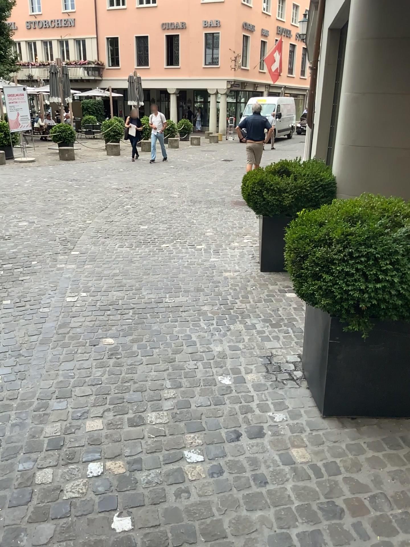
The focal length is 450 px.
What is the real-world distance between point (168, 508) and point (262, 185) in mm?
3321

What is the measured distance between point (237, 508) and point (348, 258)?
47.0 inches

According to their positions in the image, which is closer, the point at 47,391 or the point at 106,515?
the point at 106,515

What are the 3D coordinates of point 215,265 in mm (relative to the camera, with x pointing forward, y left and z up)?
(4973, -126, 28)

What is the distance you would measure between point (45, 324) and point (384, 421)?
2519 millimetres

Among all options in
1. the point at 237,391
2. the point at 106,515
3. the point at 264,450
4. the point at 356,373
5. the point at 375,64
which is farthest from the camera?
the point at 375,64

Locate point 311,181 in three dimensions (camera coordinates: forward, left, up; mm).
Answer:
(4418, -1048, 836)

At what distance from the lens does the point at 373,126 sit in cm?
411

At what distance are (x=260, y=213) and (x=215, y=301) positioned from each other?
1.18m

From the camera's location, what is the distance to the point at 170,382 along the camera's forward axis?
9.11ft

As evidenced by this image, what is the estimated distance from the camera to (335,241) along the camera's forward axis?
2166mm

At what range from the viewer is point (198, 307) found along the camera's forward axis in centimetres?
387

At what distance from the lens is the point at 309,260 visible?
2.25m

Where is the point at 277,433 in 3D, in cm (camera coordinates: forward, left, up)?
(231, -37, -85)

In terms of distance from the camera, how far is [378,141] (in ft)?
13.6

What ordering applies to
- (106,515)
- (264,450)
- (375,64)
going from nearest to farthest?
(106,515) → (264,450) → (375,64)

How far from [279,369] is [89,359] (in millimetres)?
1265

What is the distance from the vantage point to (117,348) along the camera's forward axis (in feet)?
10.5

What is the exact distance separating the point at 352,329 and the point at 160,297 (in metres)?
2.21

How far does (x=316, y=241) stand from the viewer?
224 centimetres

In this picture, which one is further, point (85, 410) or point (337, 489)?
point (85, 410)

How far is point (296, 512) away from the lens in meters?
1.85
